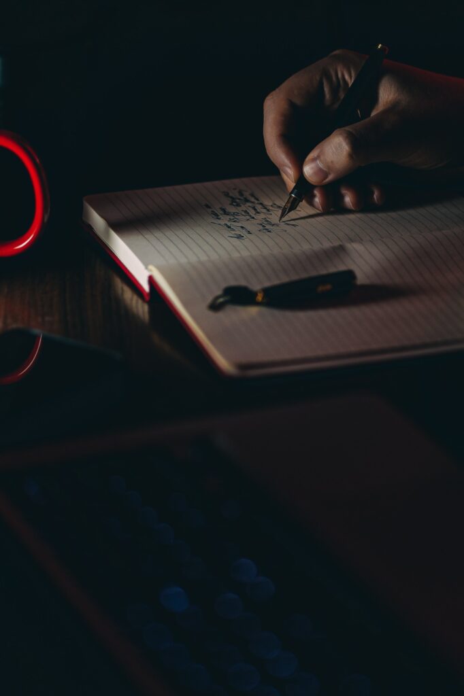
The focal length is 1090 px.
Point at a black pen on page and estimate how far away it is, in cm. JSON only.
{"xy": [341, 117], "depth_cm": 56.6}
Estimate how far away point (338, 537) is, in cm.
37.8
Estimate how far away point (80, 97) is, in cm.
62.9
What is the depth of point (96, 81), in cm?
63.2
